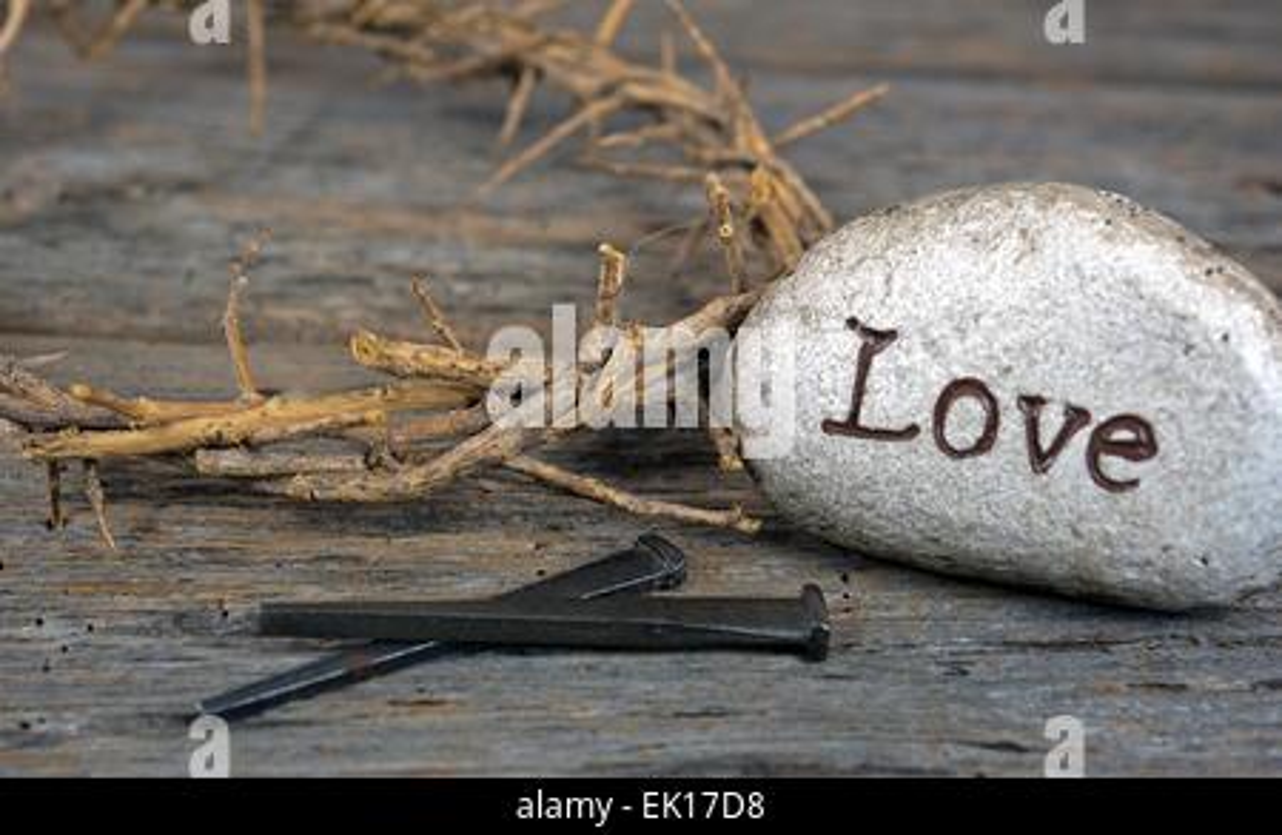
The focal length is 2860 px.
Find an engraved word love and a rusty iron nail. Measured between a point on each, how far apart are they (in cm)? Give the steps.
Engraved word love: at (1032, 408), depth ≈ 36.5 cm
Rusty iron nail: at (403, 654), depth ≈ 36.0 cm
Difference in the image plane ≈ 8.6 cm
Depth difference = 36.5 − 36.0 = 0.5 cm
Straight-line distance = √(difference in the image plane² + depth difference²) = √(8.6² + 0.5²) = 8.6 cm
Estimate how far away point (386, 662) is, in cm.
35.9
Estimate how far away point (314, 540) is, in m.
0.39
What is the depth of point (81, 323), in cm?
47.0
